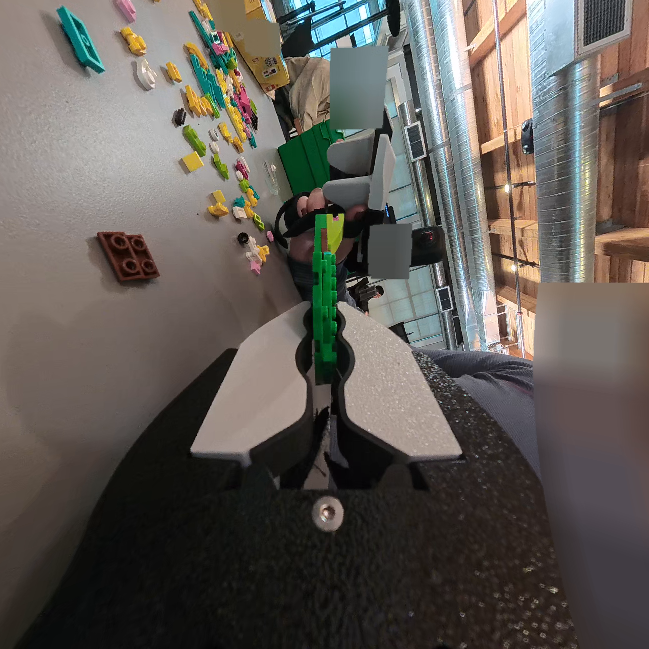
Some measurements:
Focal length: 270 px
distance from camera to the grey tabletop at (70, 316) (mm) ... 72
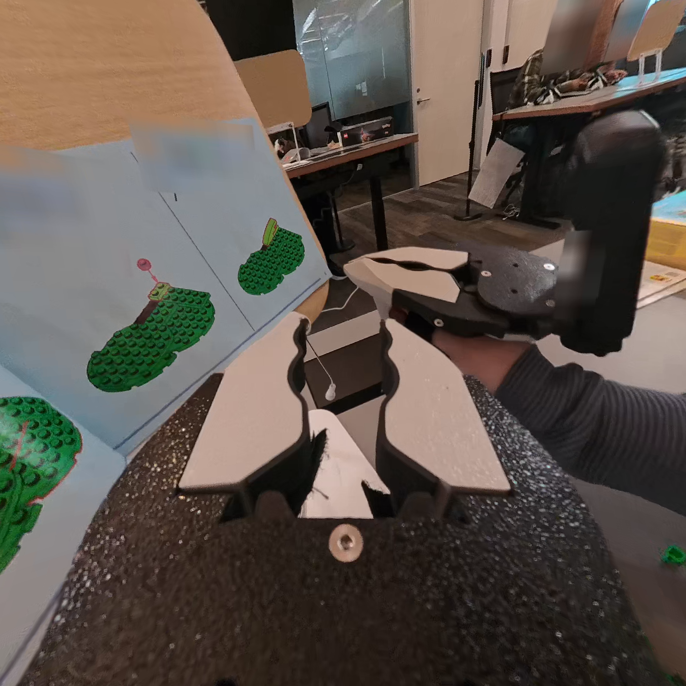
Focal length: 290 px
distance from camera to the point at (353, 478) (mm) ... 282
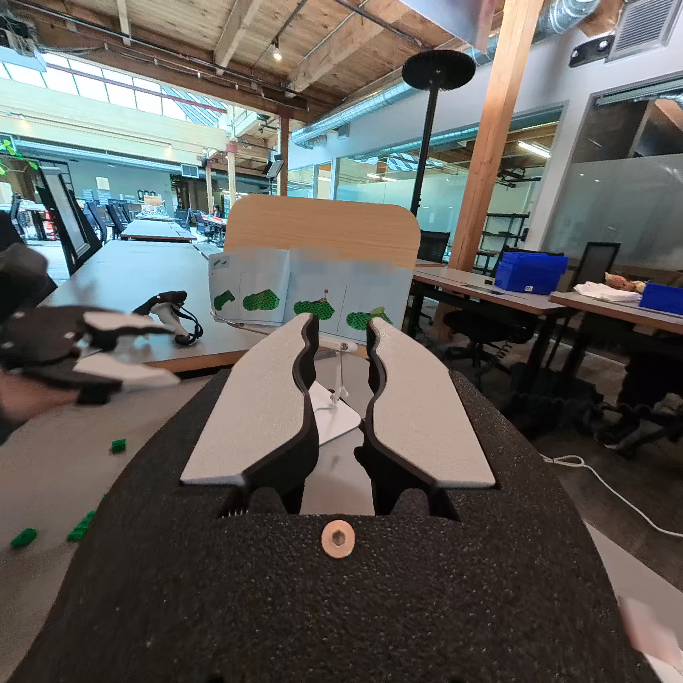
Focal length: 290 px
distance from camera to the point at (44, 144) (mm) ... 4898
